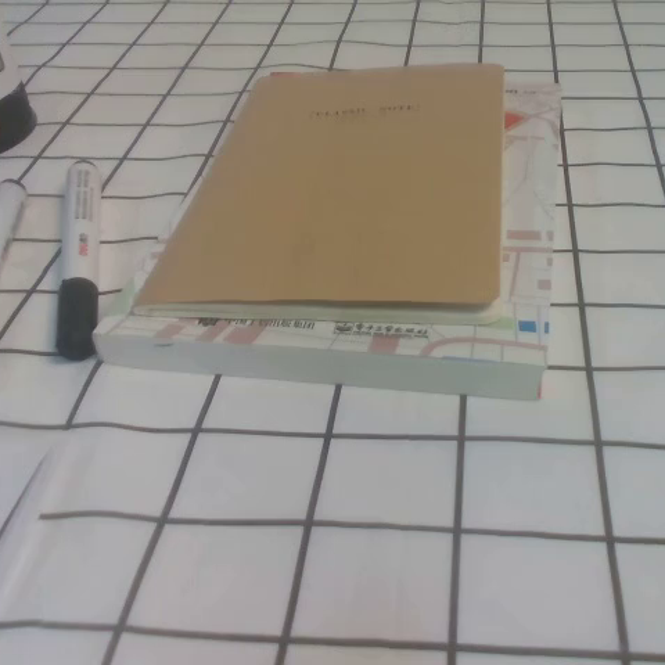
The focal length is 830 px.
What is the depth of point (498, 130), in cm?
41.1
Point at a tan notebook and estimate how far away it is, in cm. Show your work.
Pixel: (345, 204)
Opposite edges: (199, 189), (501, 194)
Span in the image = sqrt((501 - 199)^2 + (194 - 189)^2) = 302 px
True span ≈ 13.8 cm
Depth = focal length * true span / span in the image = 830 * 13.8 / 302 = 37.9 cm
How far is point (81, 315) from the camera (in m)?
0.340
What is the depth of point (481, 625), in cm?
24.0
